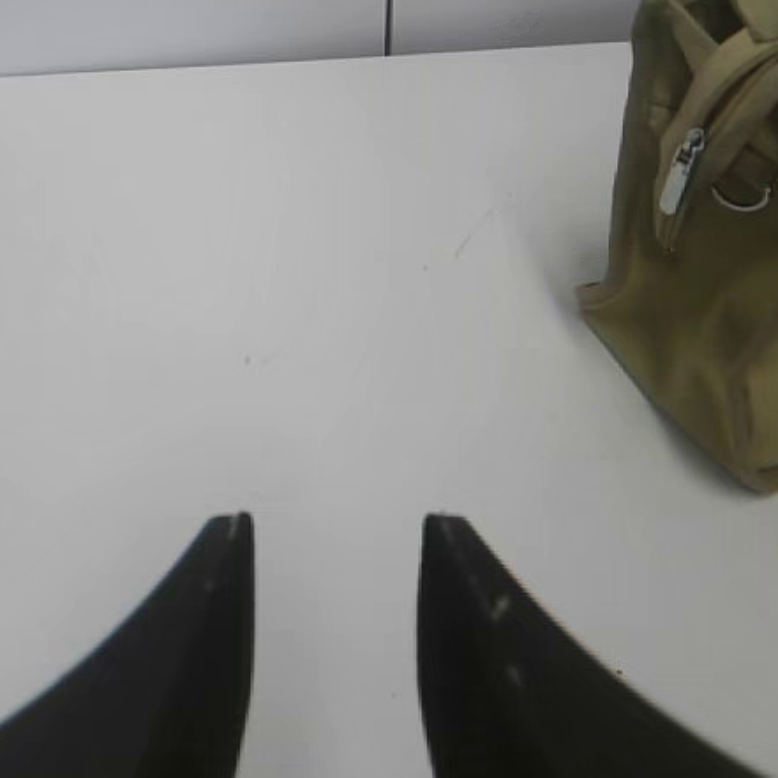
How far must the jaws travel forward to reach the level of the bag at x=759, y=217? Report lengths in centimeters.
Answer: Still 26.3 centimeters.
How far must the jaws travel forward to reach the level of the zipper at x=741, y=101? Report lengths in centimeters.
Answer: Still 25.1 centimeters.
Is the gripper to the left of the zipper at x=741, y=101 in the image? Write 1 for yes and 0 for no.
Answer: 1
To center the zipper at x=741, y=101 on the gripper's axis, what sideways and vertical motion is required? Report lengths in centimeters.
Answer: It's 15.9 centimeters to the right and 4.3 centimeters up.
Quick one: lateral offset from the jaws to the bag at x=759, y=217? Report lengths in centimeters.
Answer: About 18.0 centimeters to the right.
